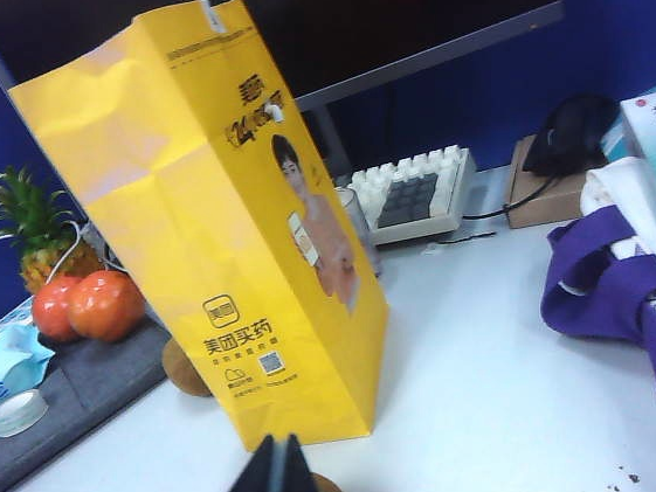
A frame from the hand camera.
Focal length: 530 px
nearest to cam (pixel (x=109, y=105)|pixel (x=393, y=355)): pixel (x=109, y=105)
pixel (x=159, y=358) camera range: 52.1 cm
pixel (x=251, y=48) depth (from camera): 36.3 cm
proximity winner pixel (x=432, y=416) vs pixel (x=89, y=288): pixel (x=432, y=416)
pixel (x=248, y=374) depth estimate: 34.6 cm
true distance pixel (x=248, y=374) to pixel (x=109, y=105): 18.2 cm
